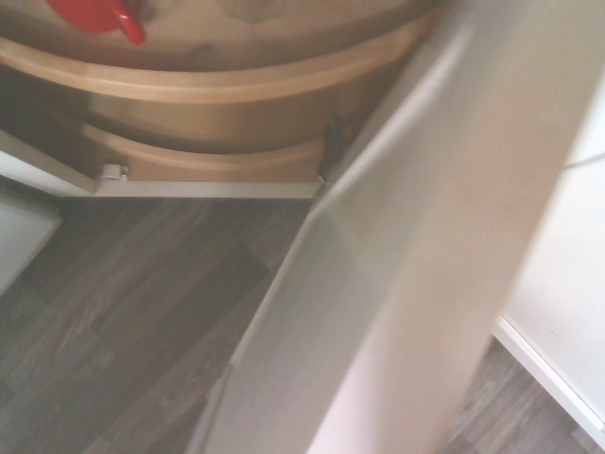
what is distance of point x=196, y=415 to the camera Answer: 88.2 centimetres, roughly.
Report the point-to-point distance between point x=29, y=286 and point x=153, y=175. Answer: I get 26.7 centimetres.
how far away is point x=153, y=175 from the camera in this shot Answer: Depth: 80.7 centimetres.
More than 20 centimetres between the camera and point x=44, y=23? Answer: Yes
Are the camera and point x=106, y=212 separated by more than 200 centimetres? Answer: No
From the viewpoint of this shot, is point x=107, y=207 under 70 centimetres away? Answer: No
